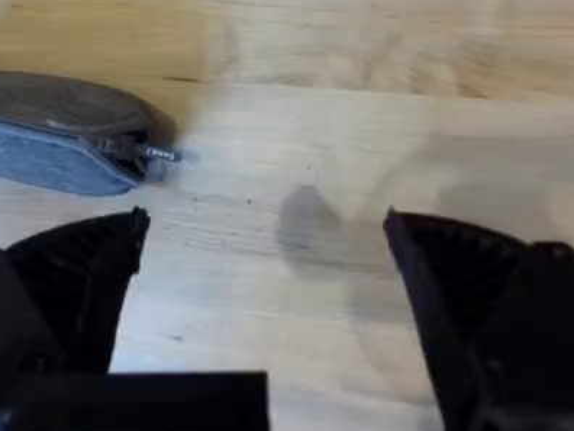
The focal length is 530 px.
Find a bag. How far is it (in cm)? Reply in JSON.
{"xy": [9, 129], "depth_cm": 37.6}
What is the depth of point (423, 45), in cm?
39.4
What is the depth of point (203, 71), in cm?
43.5
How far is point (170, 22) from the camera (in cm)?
44.4
